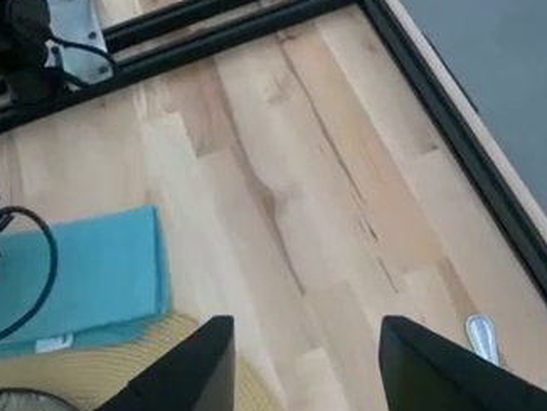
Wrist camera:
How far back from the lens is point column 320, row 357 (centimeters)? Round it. 45 cm
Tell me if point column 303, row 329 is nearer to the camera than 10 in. Nope
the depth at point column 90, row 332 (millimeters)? 468 mm
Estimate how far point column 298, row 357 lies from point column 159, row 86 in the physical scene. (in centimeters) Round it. 33 cm
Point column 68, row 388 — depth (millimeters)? 451 mm
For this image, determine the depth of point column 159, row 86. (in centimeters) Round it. 60 cm
